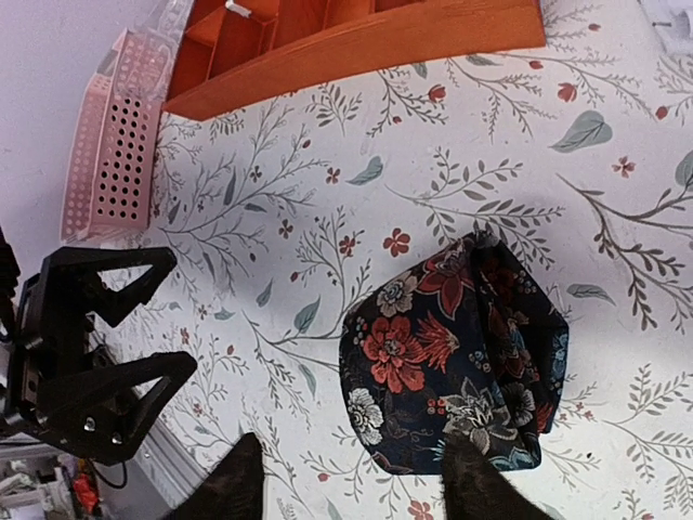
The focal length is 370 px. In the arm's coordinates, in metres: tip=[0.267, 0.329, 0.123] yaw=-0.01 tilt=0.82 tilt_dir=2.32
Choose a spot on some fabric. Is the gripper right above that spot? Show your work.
Fabric: pixel (456, 347)
Where the gripper would land: (428, 404)
Error right in the picture ≈ 0.012 m
Error up in the picture ≈ 0.024 m
Picture right, in the arm's axes = (cos(yaw), sin(yaw)) = (cos(-0.01), sin(-0.01)) = (1.000, -0.010)
Picture up, in the arm's axes = (-sin(yaw), cos(yaw)) = (0.010, 1.000)
Move = error right × picture right + error up × picture up = 0.012 × (1.000, -0.010) + 0.024 × (0.010, 1.000) = (0.012, 0.024) m
Target = tip + move = (0.267, 0.329) + (0.012, 0.024) = (0.279, 0.353) m
Distance to move = √(0.012² + 0.024²) = 0.027 m
Lined up (within 0.02 m)? 0.027 ≥ 0.02, so no
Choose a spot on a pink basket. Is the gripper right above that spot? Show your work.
Pink basket: pixel (112, 161)
Where the gripper would land: (428, 404)
Error right in the picture ≈ -0.382 m
Error up in the picture ≈ 0.207 m
Picture right, in the arm's axes = (cos(yaw), sin(yaw)) = (cos(-0.01), sin(-0.01)) = (1.000, -0.010)
Picture up, in the arm's axes = (-sin(yaw), cos(yaw)) = (0.010, 1.000)
Move = error right × picture right + error up × picture up = -0.382 × (1.000, -0.010) + 0.207 × (0.010, 1.000) = (-0.380, 0.211) m
Target = tip + move = (0.267, 0.329) + (-0.380, 0.211) = (-0.113, 0.540) m
Distance to move = √((-0.380)² + 0.211²) = 0.435 m
Lined up (within 0.02 m)? 0.435 ≥ 0.02, so no
